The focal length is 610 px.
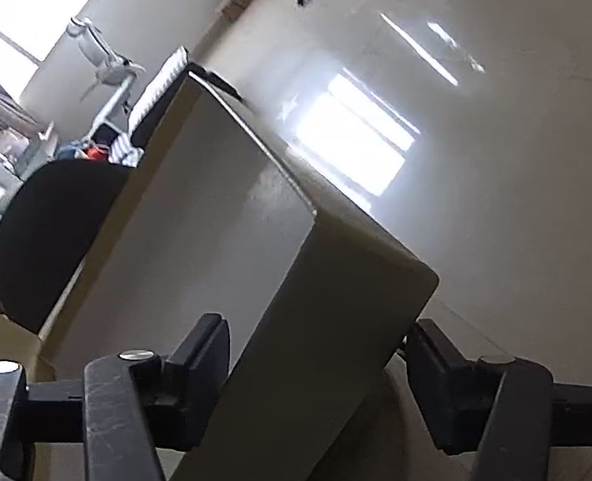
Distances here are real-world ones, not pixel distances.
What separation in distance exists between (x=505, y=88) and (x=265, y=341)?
1538 mm

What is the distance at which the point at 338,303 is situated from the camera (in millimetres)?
138

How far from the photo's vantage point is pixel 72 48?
4.52 m

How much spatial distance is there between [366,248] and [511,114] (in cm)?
144.2

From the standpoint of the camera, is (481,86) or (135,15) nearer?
(481,86)

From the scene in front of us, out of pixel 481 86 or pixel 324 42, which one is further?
pixel 324 42

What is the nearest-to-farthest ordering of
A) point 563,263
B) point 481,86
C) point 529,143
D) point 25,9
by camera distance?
point 563,263, point 529,143, point 481,86, point 25,9

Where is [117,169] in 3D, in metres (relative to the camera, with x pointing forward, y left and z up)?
(1.234, 0.364, 0.139)

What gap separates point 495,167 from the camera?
1.40 metres

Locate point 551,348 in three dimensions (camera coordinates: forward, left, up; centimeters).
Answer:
(102.1, -44.2, -19.6)

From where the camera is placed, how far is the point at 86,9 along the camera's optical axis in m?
4.47

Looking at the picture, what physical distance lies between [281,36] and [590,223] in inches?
104.80

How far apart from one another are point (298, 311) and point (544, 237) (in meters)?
1.14

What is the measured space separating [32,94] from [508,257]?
14.204 feet

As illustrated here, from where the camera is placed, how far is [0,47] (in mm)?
4360

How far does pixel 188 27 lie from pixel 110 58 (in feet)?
2.62

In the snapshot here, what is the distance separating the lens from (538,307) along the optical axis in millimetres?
1096

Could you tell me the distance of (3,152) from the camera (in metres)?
4.16

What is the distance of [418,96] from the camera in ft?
6.10

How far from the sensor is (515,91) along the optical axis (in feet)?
4.85

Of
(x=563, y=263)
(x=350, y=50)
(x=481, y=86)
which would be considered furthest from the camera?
(x=350, y=50)

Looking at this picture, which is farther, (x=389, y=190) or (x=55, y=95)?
(x=55, y=95)

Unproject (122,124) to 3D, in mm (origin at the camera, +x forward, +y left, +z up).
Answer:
(3808, 1096, 715)
